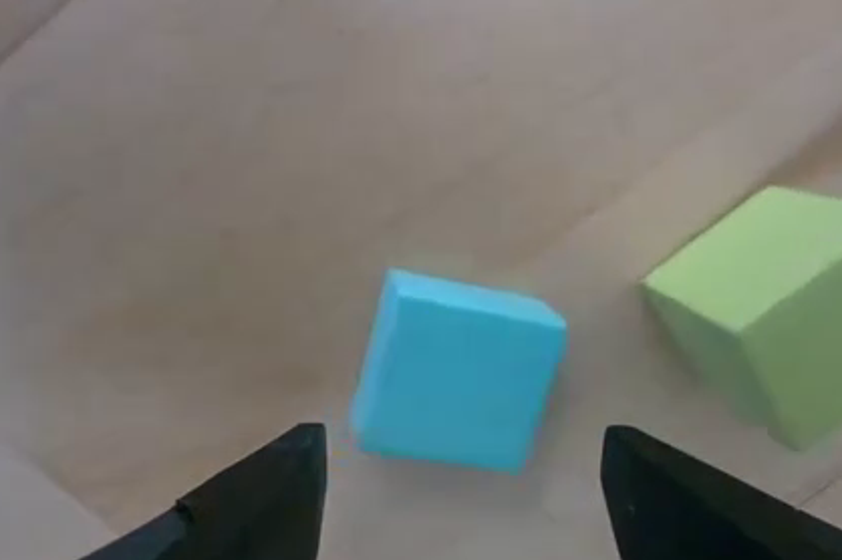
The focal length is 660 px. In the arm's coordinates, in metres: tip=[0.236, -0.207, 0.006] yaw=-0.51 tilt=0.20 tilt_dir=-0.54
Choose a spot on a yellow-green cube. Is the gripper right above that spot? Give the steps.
Yellow-green cube: pixel (796, 309)
Going straight down, the gripper lands at: (469, 442)
Gap right in the image ≈ 0.044 m
Gap up in the image ≈ 0.028 m
Image right, in the arm's axes = (cos(yaw), sin(yaw)) = (cos(-0.51), sin(-0.51)) = (0.873, -0.488)
Image up, in the arm's axes = (-sin(yaw), cos(yaw)) = (0.488, 0.873)
Move = gap right × image right + gap up × image up = 0.044 × (0.873, -0.488) + 0.028 × (0.488, 0.873) = (0.052, 0.003) m
Goal = tip + move = (0.236, -0.207) + (0.052, 0.003) = (0.288, -0.204) m
Distance to move = √(0.052² + 0.003²) = 0.052 m
Lined up (within 0.02 m)? 0.052 ≥ 0.02, so no
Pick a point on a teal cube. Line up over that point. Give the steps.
Teal cube: pixel (458, 369)
Going straight down, the gripper lands at: (469, 442)
Gap right in the image ≈ -0.002 m
Gap up in the image ≈ 0.014 m
Image right, in the arm's axes = (cos(yaw), sin(yaw)) = (cos(-0.51), sin(-0.51)) = (0.873, -0.488)
Image up, in the arm's axes = (-sin(yaw), cos(yaw)) = (0.488, 0.873)
Move = gap right × image right + gap up × image up = -0.002 × (0.873, -0.488) + 0.014 × (0.488, 0.873) = (0.005, 0.013) m
Goal = tip + move = (0.236, -0.207) + (0.005, 0.013) = (0.241, -0.194) m
Distance to move = √(0.005² + 0.013²) = 0.014 m
Lined up before moving (within 0.02 m)? 0.014 < 0.02, so yes
